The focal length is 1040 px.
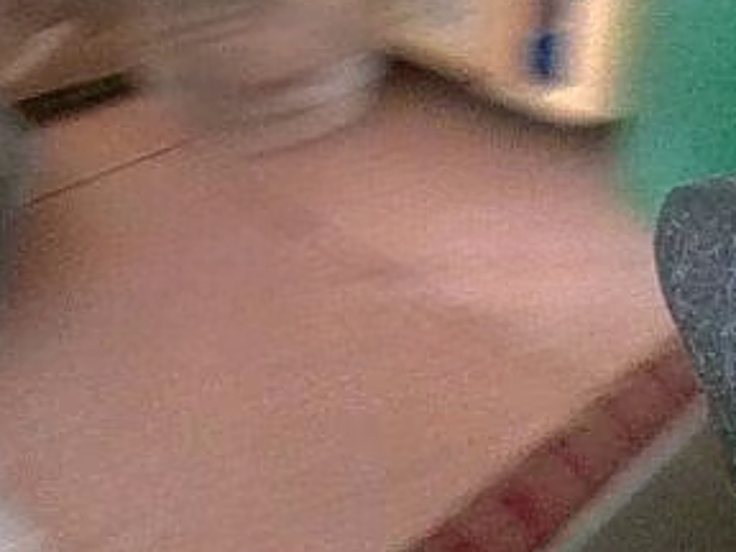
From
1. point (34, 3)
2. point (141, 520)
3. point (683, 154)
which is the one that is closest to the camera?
point (141, 520)

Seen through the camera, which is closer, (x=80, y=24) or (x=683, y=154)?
(x=683, y=154)

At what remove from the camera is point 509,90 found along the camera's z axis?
0.34 meters

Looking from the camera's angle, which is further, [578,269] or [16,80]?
[16,80]

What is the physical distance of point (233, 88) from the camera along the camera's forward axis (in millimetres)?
352

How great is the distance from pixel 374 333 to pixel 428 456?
4.5 centimetres

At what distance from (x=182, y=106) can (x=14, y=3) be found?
0.231 feet

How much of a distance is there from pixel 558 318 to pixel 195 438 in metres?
0.10

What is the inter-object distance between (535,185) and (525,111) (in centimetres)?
5.3

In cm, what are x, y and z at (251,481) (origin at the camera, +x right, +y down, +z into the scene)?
(-2.6, 4.5, 23.0)

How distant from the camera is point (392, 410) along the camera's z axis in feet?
0.82

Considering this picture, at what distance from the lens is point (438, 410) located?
0.824ft

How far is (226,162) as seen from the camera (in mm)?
352

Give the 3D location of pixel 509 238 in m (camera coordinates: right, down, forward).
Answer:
(0.042, -0.012, 0.313)

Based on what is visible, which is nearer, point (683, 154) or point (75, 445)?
point (75, 445)

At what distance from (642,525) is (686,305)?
0.581 feet

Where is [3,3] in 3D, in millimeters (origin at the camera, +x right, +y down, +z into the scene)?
(-128, -95, 337)

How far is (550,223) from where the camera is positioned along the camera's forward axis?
1.048 ft

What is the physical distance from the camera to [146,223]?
1.046 feet

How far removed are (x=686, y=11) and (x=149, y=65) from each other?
0.639 feet

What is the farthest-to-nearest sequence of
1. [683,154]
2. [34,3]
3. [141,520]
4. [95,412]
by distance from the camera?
[34,3], [683,154], [95,412], [141,520]

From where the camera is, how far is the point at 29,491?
221mm

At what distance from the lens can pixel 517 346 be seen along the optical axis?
0.890 feet
